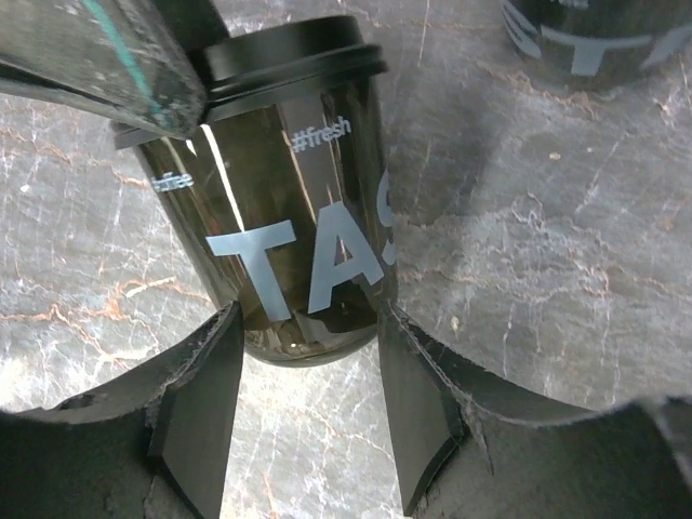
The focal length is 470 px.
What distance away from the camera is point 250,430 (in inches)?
8.58

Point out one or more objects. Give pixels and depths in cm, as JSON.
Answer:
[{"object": "takeout coffee", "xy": [303, 216], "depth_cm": 12.6}]

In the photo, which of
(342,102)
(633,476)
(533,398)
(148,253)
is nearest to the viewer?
(633,476)

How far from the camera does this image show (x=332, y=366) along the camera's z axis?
0.207 metres

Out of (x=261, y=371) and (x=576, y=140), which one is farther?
(x=261, y=371)

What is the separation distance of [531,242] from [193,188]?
0.421ft

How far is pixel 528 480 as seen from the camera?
53 millimetres

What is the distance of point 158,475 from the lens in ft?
0.216

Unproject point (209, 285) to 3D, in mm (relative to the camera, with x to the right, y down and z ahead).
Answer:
(-45, 9, 150)

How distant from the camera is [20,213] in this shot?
0.278 metres

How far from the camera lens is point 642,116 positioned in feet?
0.573

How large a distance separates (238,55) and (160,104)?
0.073 ft

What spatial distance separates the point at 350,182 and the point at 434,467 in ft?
0.250

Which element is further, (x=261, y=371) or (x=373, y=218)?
(x=261, y=371)

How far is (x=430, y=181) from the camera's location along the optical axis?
198 mm

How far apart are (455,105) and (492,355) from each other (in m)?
0.102

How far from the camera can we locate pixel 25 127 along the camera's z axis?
28.1 centimetres

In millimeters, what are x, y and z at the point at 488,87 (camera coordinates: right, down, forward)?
(57, -70, 192)
